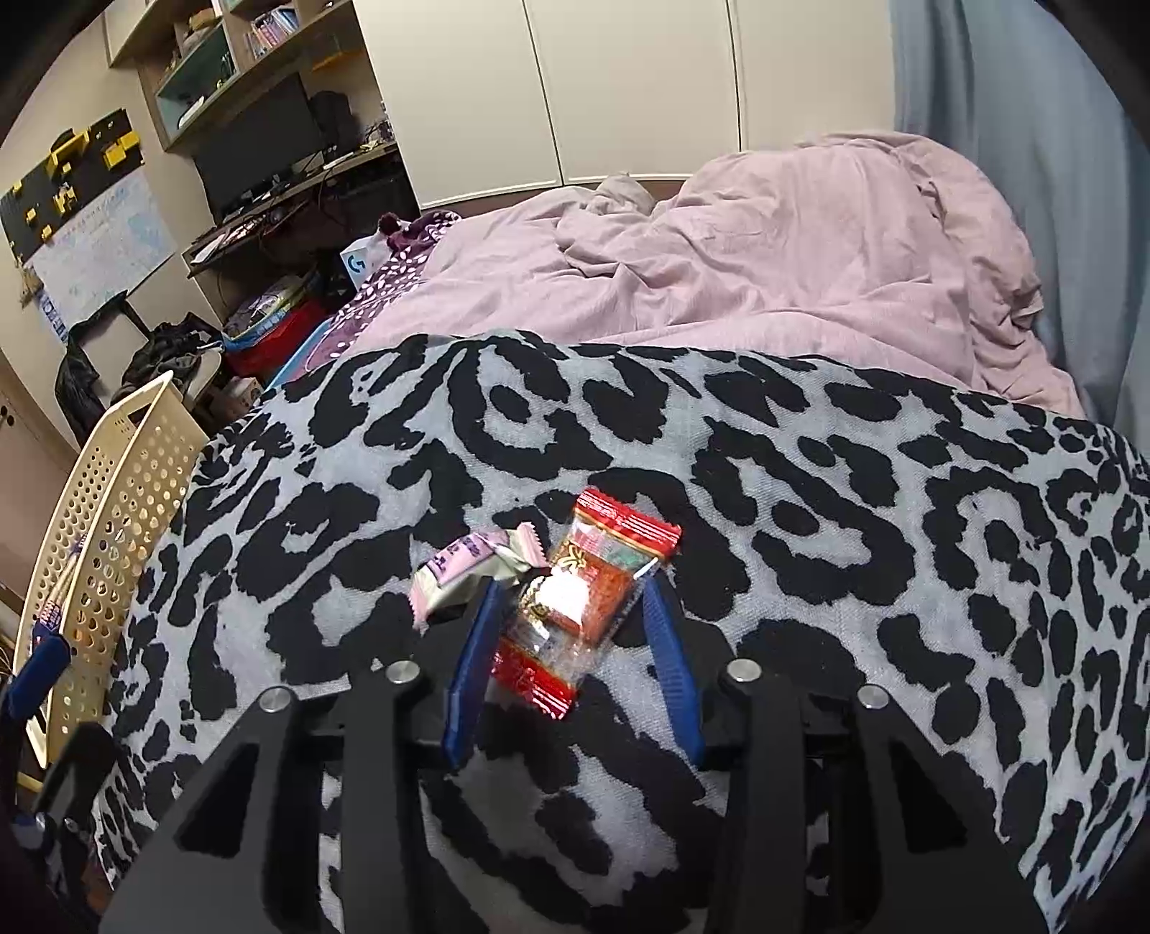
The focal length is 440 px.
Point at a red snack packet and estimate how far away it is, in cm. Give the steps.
Location: (565, 614)
Opposite edges: (545, 574), (618, 623)
Span in pixels = sqrt((618 - 545)^2 + (623 - 574)^2) = 88 px
True span ≈ 2.6 cm
Distance from the camera = focal length * true span / span in pixels = 440 * 2.6 / 88 = 13.0 cm
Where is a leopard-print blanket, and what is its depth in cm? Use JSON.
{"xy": [900, 556], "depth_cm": 11.8}
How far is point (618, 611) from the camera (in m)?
0.125
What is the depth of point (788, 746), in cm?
5.5
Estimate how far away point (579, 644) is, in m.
0.120
